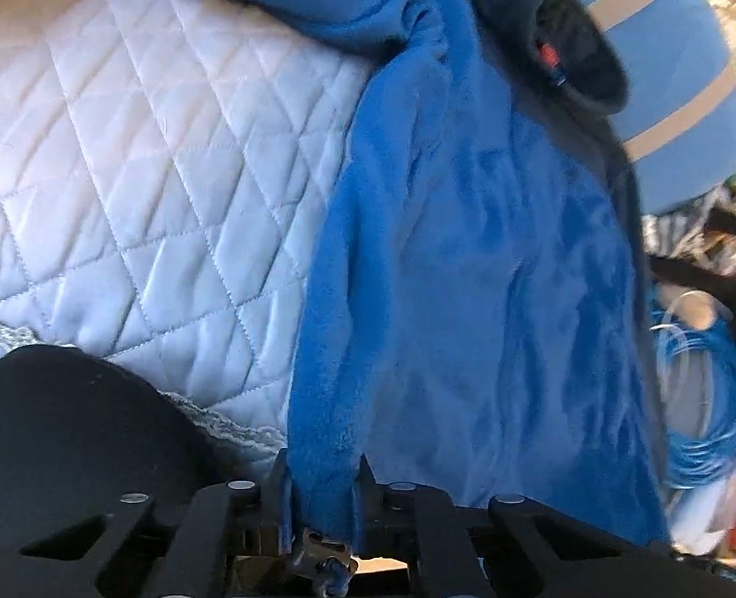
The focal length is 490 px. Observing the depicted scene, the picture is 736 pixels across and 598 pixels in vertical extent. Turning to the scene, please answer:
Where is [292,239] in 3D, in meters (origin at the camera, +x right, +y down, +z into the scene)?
(-0.042, -0.034, 0.274)

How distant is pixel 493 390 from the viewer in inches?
14.34

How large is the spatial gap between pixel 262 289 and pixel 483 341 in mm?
184

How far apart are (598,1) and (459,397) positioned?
54.5cm

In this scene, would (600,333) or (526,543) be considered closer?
(526,543)

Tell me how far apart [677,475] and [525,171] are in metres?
0.572

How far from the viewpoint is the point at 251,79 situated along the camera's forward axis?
0.285 meters

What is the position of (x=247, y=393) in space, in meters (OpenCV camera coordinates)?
(-0.061, 0.048, 0.239)

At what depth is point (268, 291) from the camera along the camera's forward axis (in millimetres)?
256

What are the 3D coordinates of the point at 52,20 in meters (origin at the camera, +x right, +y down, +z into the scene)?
(-0.168, -0.163, 0.198)

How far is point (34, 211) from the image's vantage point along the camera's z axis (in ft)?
0.600

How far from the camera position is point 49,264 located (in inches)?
7.30

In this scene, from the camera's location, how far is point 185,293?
22.4cm

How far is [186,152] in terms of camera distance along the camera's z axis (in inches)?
9.47

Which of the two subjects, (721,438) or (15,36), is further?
(721,438)

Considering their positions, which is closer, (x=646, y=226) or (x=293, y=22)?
(x=293, y=22)

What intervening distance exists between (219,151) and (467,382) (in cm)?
22.8

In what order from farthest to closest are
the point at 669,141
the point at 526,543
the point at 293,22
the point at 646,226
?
the point at 646,226 > the point at 669,141 > the point at 293,22 > the point at 526,543

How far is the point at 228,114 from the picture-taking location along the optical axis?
26.6 centimetres

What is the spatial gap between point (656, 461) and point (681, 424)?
170mm

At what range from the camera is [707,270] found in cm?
73.5

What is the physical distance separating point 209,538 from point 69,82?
0.239m

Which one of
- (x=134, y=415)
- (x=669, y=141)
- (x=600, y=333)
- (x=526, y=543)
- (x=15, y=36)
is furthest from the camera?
(x=669, y=141)
